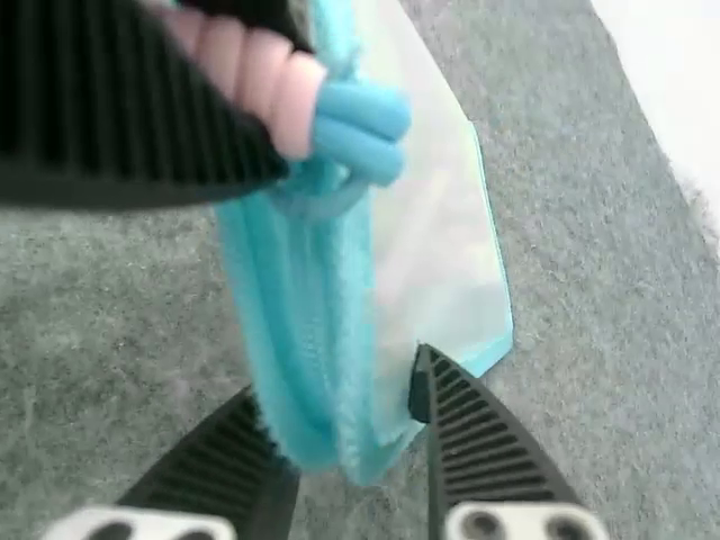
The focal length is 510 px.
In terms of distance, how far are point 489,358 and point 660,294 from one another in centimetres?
18.1

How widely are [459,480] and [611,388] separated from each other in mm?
252

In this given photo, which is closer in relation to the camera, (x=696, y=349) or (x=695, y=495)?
(x=695, y=495)

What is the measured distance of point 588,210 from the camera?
1.147 feet

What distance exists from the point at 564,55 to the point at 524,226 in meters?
0.165

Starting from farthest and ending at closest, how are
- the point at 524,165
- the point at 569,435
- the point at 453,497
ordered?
the point at 524,165 > the point at 569,435 > the point at 453,497

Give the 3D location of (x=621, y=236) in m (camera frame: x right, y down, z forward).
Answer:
(0.175, -0.024, 0.356)

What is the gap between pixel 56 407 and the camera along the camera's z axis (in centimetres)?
17.0

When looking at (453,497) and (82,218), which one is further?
(82,218)

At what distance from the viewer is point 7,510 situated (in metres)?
0.156

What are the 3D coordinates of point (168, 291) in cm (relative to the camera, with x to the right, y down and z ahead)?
(-7.8, 0.8, 19.6)

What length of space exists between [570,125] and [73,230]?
0.324 meters

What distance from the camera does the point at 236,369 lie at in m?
0.200

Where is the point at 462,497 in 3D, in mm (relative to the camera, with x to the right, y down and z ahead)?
(15, 37, 82)

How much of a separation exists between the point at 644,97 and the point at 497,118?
0.514ft

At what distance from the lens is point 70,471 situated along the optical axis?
0.167 meters

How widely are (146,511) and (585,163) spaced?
1.181ft

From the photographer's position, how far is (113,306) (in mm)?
186

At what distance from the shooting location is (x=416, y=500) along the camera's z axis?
0.718ft

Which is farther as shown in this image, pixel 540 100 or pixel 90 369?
pixel 540 100

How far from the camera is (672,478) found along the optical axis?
0.299 metres

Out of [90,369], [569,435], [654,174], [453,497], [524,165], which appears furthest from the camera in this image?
[654,174]

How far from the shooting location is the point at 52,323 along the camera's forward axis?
177 mm
